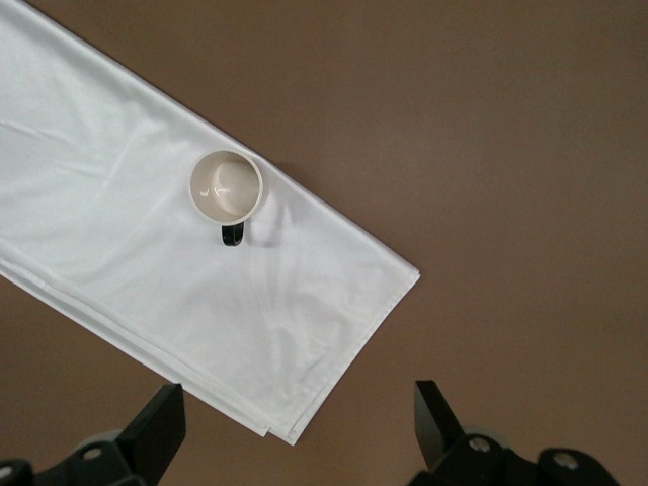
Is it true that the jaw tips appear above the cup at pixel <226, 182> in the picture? no
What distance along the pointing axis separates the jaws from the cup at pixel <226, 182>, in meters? 0.415 meters
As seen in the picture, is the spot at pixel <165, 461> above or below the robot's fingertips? below
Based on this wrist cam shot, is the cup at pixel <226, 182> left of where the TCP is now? yes
